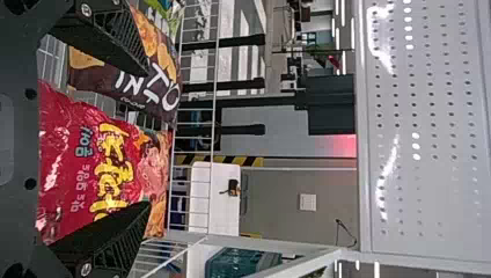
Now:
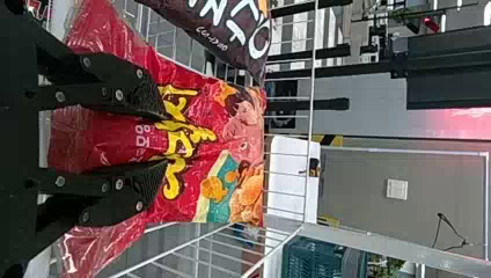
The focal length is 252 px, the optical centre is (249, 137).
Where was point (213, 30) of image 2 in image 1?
[133, 98]
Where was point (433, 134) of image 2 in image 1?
[334, 154]
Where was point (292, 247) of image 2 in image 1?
[214, 262]
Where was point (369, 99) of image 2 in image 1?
[284, 124]
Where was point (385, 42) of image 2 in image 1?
[301, 71]
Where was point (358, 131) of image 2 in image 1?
[275, 152]
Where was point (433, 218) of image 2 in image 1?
[333, 224]
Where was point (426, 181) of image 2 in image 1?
[329, 193]
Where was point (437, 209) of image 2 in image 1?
[336, 216]
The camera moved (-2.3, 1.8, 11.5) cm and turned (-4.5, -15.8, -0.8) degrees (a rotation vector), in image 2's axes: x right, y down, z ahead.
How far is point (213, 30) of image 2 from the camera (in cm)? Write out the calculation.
Match in image 1: (133, 98)
Lens distortion: small
With the camera's turn undone = (133, 98) rotated by (4.5, 15.8, 0.8) degrees = (209, 80)
Shift in y = 80 - 30 = 50 px
Pixels from centre = 80 - 137 = -57 px
Depth = (focal length * move down - pixels from centre * move ahead) / shift = (252 * 1.8 - (-57) * 11.5) / 50 = (453.6 - (-655.5)) / 50 = 1109.1 / 50 = 22.2 cm
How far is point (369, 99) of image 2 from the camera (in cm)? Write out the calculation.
Match in image 1: (284, 124)
Lens distortion: small
With the camera's turn undone = (284, 124) rotated by (4.5, 15.8, 0.8) degrees = (361, 103)
Shift in x = 361 - 369 = -8 px, too small to triangulate
Estimated depth ~ 186.3 cm
